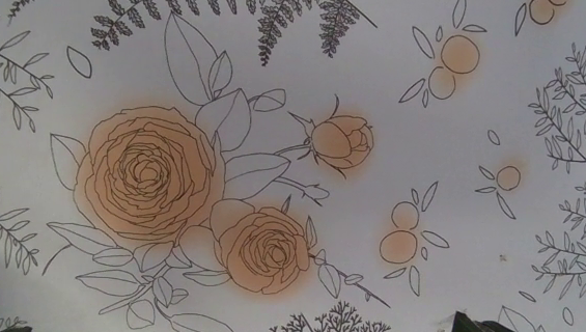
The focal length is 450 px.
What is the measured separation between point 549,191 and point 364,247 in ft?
0.215

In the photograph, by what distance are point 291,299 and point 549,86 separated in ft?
0.345

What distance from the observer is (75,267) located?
120 mm

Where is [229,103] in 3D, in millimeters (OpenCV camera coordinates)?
(-18, -18, 126)

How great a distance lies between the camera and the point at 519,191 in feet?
0.500

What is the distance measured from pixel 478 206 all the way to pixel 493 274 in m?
0.024

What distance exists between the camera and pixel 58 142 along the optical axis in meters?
0.116

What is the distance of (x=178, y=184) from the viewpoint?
4.92 inches

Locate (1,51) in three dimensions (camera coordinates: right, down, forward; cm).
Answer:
(-7.6, -3.0, 11.0)

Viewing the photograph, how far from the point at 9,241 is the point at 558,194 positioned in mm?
171

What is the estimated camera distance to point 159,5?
11.9 cm

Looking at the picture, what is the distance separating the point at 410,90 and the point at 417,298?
66 mm

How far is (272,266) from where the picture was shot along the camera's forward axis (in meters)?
0.134

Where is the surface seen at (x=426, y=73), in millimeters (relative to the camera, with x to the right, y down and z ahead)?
(40, -28, 140)

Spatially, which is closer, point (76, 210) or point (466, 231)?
point (76, 210)

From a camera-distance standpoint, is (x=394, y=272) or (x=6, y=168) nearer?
(x=6, y=168)

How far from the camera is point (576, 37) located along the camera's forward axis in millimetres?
151

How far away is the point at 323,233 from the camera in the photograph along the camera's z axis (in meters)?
0.137

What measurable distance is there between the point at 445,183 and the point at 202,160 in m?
0.076

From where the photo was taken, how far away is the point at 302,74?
13.1 cm
